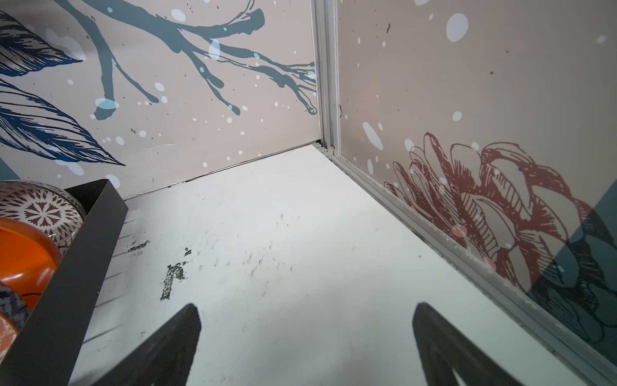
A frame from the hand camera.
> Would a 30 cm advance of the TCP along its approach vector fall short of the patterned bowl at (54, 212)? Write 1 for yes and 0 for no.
0
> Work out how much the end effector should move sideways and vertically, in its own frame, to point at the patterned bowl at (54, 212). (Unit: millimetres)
315 to the left / 58 down
